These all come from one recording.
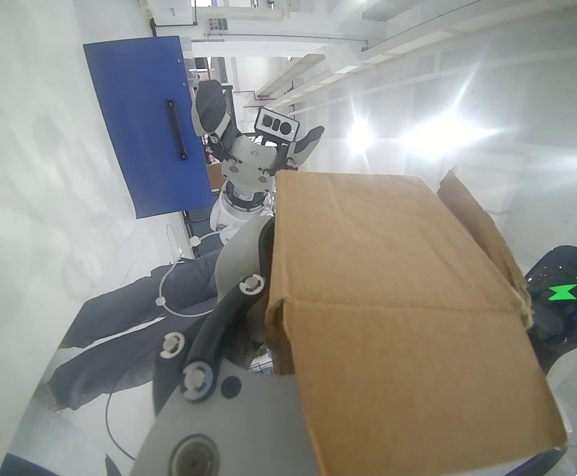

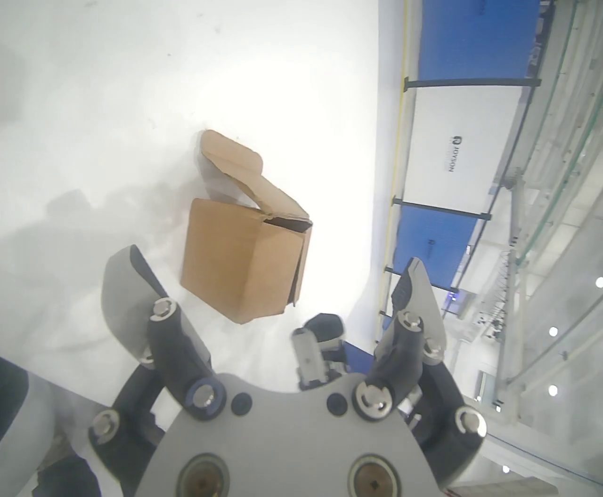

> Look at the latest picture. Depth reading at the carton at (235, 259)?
0.6 ft
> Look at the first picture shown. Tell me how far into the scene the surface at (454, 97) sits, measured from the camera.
13.1 ft
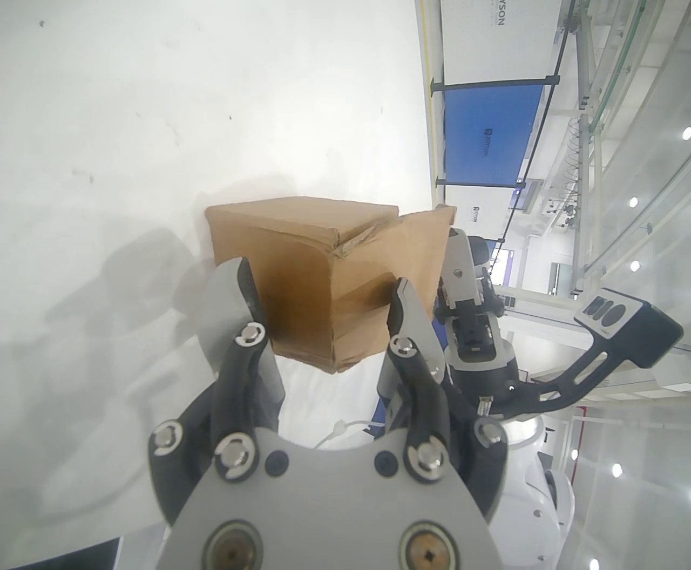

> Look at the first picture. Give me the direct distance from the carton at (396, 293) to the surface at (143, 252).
8.0 ft
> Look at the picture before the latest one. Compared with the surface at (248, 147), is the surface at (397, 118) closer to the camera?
no
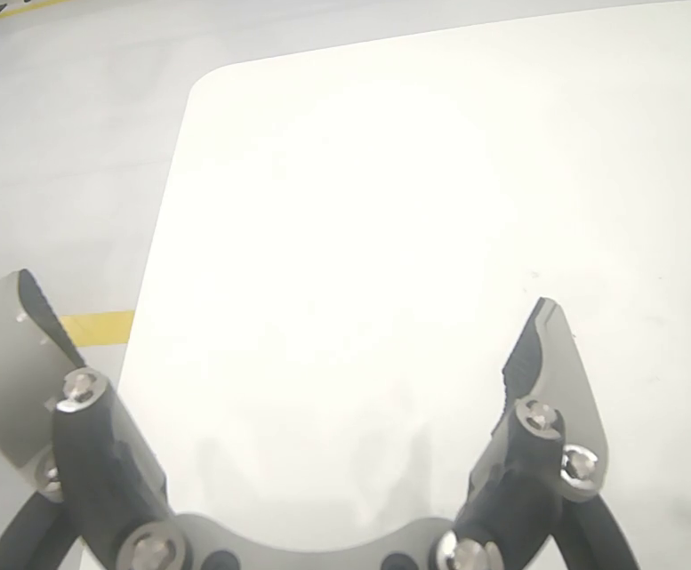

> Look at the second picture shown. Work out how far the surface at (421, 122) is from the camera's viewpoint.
8.3 ft
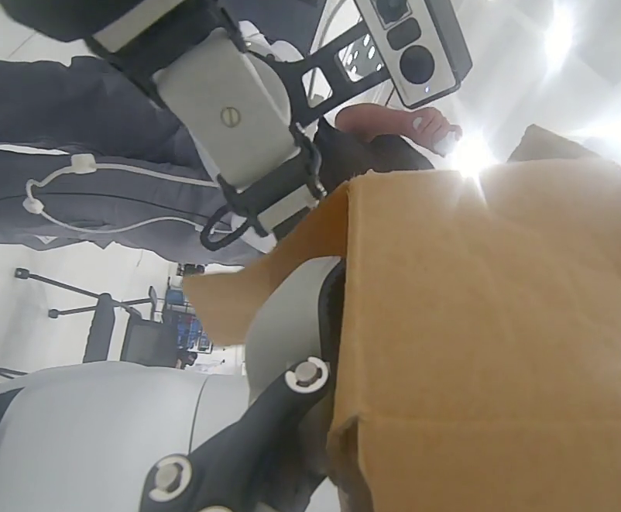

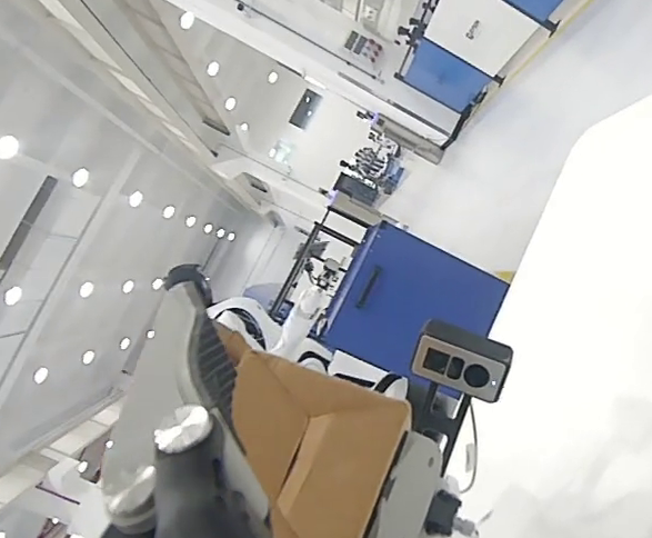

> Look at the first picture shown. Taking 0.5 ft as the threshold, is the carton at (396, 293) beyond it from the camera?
no
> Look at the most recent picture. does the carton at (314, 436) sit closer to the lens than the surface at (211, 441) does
no
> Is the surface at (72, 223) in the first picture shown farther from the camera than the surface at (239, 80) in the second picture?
yes
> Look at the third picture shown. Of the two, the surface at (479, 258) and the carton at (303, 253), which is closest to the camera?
the carton at (303, 253)
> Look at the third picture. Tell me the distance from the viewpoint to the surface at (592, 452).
15.6 ft
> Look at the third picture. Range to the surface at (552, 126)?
14.1 ft
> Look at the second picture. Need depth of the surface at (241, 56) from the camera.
0.6 ft
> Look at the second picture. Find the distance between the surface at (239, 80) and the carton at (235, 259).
0.5 ft
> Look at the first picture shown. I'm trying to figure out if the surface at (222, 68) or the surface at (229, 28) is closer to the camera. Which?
the surface at (229, 28)
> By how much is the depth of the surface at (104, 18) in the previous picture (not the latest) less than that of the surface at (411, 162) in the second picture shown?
9.0 ft
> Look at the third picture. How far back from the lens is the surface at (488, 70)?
7.8 ft
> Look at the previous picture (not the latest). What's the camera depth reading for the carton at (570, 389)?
0.2 ft
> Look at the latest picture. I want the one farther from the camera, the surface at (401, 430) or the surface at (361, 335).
the surface at (361, 335)
